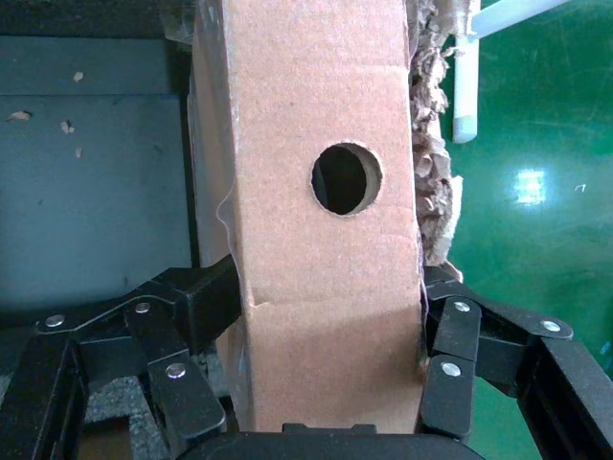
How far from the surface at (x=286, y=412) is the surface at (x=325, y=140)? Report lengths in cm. About 7.5 centimeters
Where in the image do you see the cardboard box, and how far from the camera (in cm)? (x=321, y=239), 11.3 centimeters
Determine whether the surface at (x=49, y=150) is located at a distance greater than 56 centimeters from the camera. No
